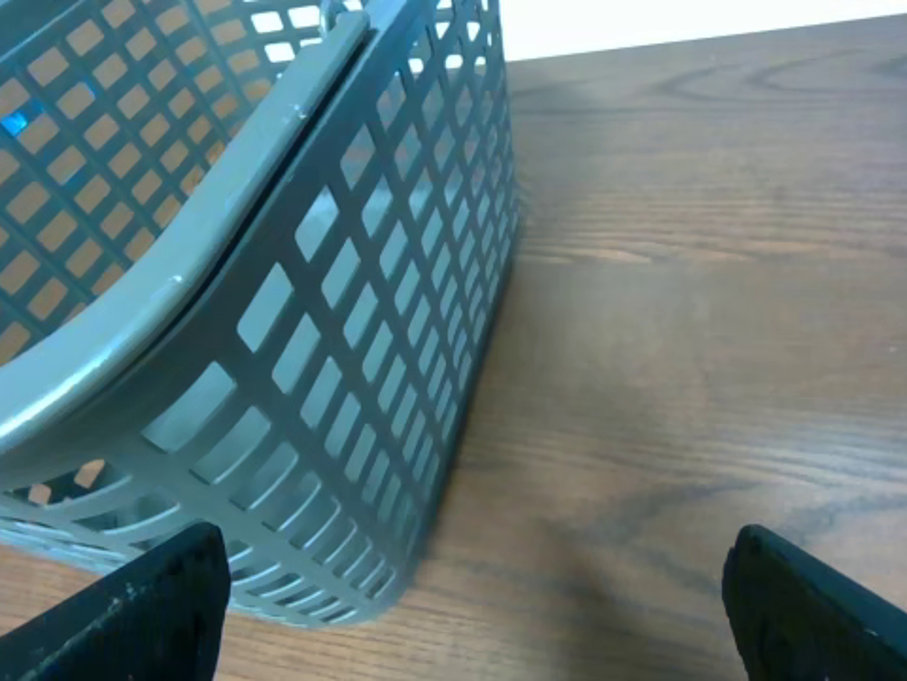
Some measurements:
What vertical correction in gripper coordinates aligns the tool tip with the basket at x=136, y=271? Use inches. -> up 1 in
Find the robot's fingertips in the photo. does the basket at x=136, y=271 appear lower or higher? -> higher
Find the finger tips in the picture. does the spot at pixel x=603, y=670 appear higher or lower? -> lower
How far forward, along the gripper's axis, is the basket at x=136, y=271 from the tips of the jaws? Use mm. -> 51 mm
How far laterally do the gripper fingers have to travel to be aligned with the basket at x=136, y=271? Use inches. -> left 3 in
